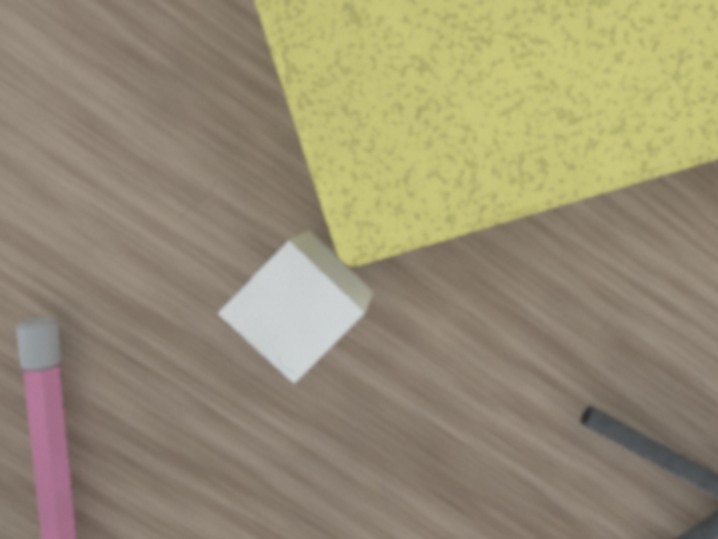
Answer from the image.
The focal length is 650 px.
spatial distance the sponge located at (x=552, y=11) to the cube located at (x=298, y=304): 3 inches
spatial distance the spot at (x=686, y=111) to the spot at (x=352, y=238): 3 inches
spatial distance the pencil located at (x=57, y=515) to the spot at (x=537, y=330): 5 inches
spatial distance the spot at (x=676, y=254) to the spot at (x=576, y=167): 2 inches
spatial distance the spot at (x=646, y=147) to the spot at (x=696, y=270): 2 inches
